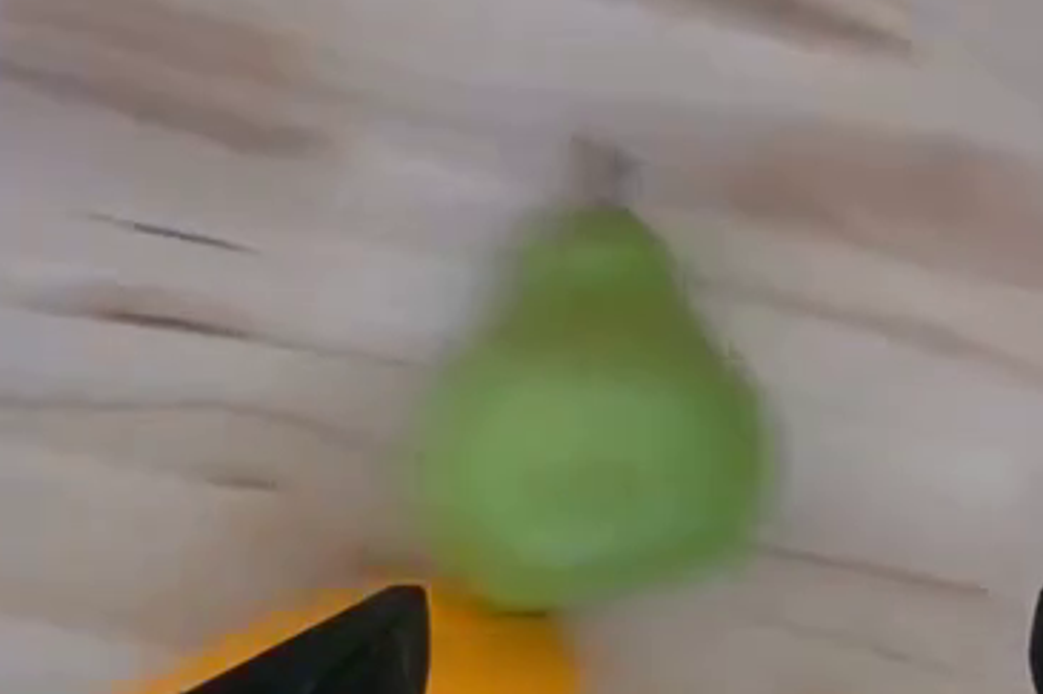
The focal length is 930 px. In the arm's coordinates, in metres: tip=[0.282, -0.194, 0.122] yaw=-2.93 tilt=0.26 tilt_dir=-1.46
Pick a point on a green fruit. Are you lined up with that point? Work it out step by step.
Green fruit: at (590, 475)
Where the gripper would land: (684, 524)
Gap right in the image ≈ -0.018 m
Gap up in the image ≈ 0.010 m
Image right, in the arm's axes = (cos(yaw), sin(yaw)) = (cos(-2.93), sin(-2.93)) = (-0.978, -0.210)
Image up, in the arm's axes = (-sin(yaw), cos(yaw)) = (0.210, -0.978)
Move = gap right × image right + gap up × image up = -0.018 × (-0.978, -0.210) + 0.010 × (0.210, -0.978) = (0.020, -0.006) m
Goal = tip + move = (0.282, -0.194) + (0.020, -0.006) = (0.302, -0.200) m
Distance to move = √(0.020² + (-0.006)²) = 0.021 m
Lined up (within 0.02 m)? 0.021 ≥ 0.02, so no
